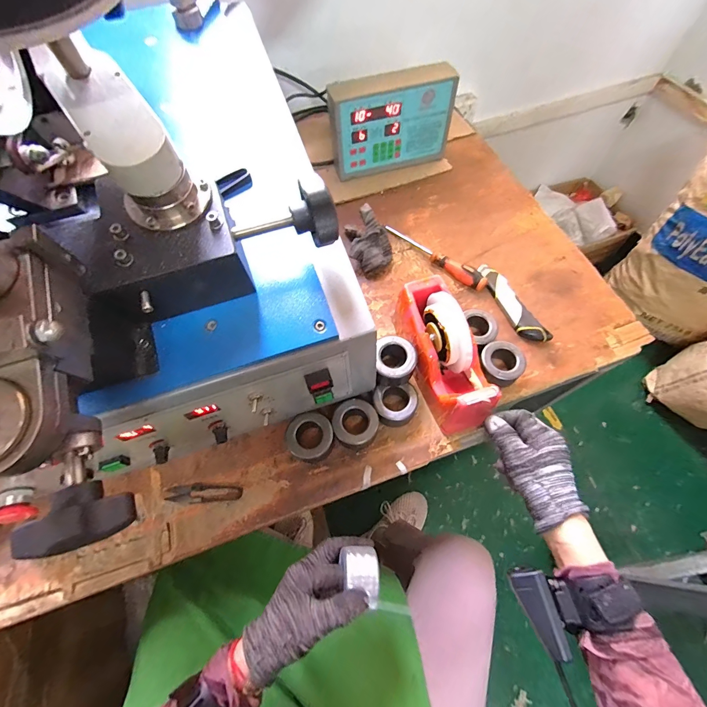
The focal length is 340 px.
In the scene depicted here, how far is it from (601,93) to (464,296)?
1031mm

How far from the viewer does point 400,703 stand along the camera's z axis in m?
0.427

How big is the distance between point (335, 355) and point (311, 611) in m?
0.247

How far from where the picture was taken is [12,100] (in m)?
0.303

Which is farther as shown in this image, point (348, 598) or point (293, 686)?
point (293, 686)

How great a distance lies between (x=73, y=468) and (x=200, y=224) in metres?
0.208

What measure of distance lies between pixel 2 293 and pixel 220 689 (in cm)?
35.6

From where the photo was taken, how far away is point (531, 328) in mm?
527

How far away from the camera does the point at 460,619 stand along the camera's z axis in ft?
1.547

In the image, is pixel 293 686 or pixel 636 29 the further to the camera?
pixel 636 29

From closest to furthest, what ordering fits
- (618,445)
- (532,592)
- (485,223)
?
(532,592), (485,223), (618,445)

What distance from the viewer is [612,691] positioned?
0.877 feet

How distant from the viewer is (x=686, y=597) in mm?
534

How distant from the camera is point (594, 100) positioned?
3.493ft

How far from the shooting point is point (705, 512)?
99.8 centimetres

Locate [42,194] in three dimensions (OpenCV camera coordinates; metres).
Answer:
(-0.317, -0.162, 0.347)

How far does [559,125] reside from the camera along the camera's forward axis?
3.637ft

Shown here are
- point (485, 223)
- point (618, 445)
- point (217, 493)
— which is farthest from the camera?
point (618, 445)

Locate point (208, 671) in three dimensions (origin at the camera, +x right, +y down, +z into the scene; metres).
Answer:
(-0.132, 0.288, 0.308)

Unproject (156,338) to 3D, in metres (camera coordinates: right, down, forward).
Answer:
(-0.187, -0.014, 0.324)

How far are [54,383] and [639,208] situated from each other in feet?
5.702

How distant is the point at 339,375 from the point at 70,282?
0.843 ft
